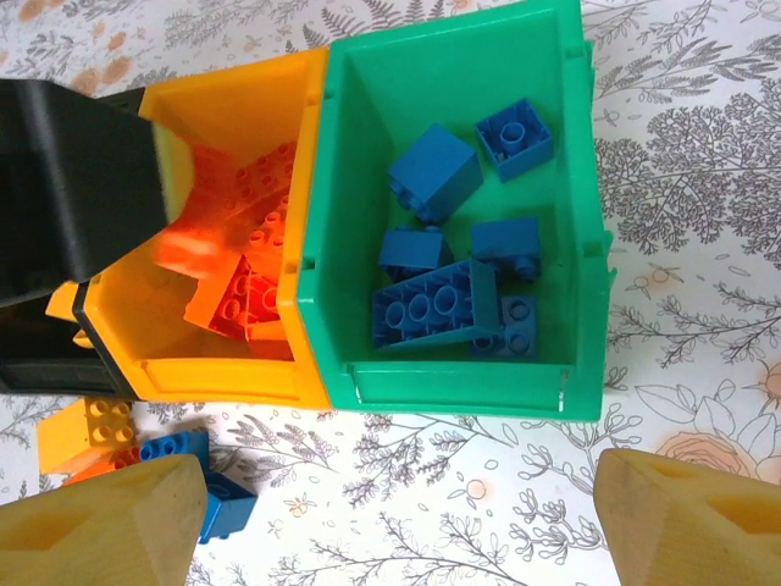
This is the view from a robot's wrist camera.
Find the true width of the small yellow plastic brick at pixel (x=93, y=427).
=> 3.7 centimeters
